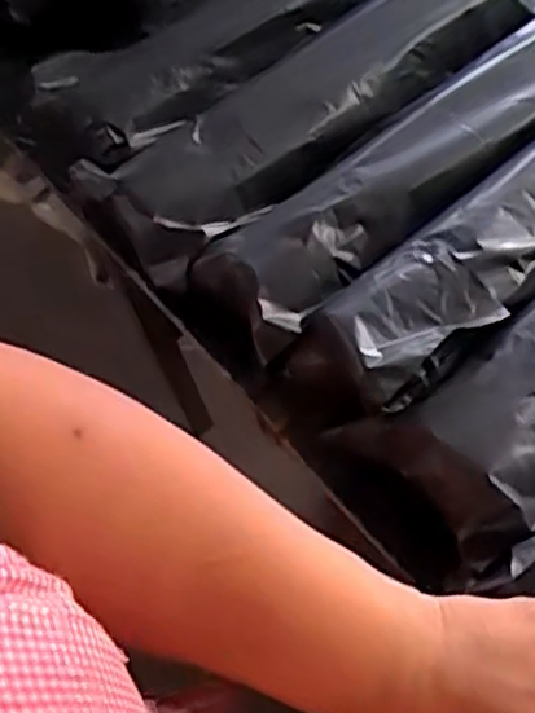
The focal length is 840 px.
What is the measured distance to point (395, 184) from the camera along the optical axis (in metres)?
0.578

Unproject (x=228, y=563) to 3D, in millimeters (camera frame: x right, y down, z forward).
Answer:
(-15, 84, 343)

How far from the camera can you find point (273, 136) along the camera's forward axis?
0.622 meters

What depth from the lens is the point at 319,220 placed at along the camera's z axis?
55.7 cm

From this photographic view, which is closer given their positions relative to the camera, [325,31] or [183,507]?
[183,507]

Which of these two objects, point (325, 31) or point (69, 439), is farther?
point (325, 31)

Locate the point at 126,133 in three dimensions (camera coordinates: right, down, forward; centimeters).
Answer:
(-10.5, -16.8, 65.0)

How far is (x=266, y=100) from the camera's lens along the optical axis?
2.081ft

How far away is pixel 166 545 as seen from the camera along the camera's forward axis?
33.9cm

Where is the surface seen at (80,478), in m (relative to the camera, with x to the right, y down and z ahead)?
(-0.071, 0.047, 0.329)

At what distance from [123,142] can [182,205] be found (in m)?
0.093

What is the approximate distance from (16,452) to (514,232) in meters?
0.352

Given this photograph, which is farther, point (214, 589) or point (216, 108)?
point (216, 108)

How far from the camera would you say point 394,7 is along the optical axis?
0.669 m

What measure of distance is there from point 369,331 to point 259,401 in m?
0.115

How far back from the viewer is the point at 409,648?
342mm

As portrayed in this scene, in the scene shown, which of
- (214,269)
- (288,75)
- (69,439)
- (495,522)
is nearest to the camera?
(69,439)

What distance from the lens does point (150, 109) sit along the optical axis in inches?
26.03

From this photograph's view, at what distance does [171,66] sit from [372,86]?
15.6 cm

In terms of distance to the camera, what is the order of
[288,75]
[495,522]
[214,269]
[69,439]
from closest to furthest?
[69,439] → [495,522] → [214,269] → [288,75]

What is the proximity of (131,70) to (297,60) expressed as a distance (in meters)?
0.128

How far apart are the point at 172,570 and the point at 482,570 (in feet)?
0.647

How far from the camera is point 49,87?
68.4cm
